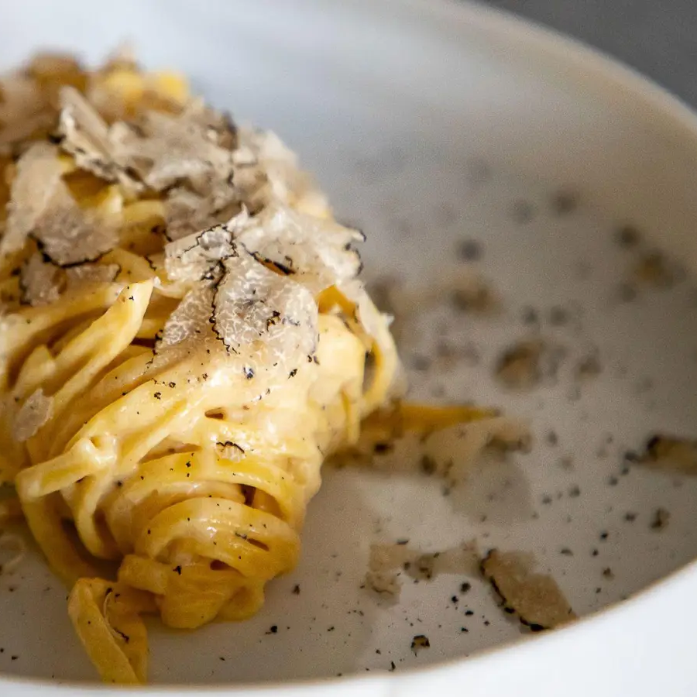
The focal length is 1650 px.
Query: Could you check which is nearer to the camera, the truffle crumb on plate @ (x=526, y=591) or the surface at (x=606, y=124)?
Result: the truffle crumb on plate @ (x=526, y=591)
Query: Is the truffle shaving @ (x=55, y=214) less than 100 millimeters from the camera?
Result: no
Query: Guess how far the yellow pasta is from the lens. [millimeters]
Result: about 261 millimeters
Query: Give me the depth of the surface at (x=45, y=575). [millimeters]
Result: about 269 millimeters
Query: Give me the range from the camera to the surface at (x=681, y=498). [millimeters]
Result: about 277 millimeters
